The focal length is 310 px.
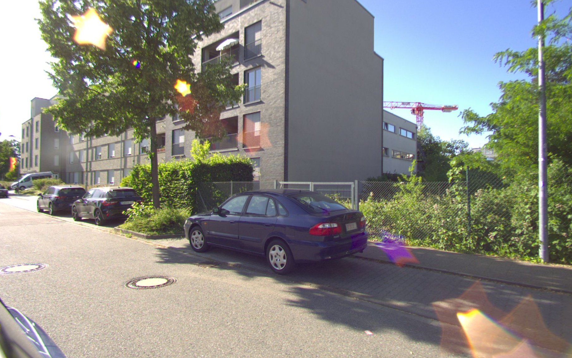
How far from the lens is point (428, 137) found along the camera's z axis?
159 ft

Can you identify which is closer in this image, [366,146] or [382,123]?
[366,146]

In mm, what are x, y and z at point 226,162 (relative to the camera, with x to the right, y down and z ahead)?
(-2942, -807, 15487)

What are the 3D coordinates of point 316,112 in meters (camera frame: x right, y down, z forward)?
(2.06, -4.36, 21.15)

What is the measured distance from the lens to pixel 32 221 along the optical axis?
13.0m

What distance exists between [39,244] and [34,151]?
60438 mm

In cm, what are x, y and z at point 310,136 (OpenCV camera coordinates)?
(161, -272, 2058)

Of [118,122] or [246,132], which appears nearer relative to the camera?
[118,122]

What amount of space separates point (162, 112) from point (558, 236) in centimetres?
1003

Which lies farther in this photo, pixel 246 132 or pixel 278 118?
pixel 246 132

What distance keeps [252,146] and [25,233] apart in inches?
505

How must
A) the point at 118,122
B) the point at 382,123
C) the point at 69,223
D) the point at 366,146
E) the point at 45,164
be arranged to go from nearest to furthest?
the point at 118,122, the point at 69,223, the point at 366,146, the point at 382,123, the point at 45,164

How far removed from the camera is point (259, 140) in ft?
65.6

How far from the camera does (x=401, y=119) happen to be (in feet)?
131

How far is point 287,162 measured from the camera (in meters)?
18.8

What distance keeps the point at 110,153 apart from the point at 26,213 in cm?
2231

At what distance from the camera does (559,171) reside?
867 cm

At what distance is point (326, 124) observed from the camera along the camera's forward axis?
22.1m

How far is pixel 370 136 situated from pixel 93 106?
22030 mm

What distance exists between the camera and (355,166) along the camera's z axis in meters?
25.1

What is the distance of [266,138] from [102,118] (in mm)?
10500

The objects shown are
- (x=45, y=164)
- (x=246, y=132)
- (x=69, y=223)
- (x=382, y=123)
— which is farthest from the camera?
(x=45, y=164)

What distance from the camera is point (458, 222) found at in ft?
23.6
